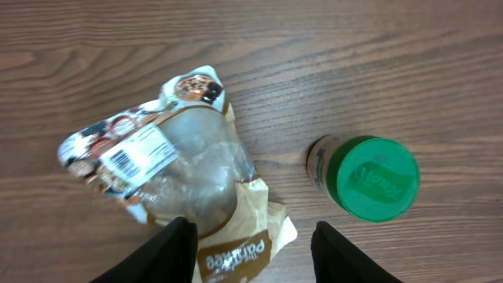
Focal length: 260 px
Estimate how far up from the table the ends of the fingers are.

I'd estimate 0.18 m.

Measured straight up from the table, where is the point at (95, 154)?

It's 0.05 m up.

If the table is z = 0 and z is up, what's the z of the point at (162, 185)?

Its height is 0.04 m.

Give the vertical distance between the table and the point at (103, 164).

It's 0.06 m up.

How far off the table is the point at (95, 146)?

It's 0.05 m up.

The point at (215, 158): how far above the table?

It's 0.03 m up.

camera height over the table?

It's 0.27 m up.

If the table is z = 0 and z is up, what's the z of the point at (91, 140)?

It's 0.05 m up.

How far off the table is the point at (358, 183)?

It's 0.08 m up.

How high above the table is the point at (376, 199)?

It's 0.08 m up.

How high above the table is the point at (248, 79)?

It's 0.00 m up.

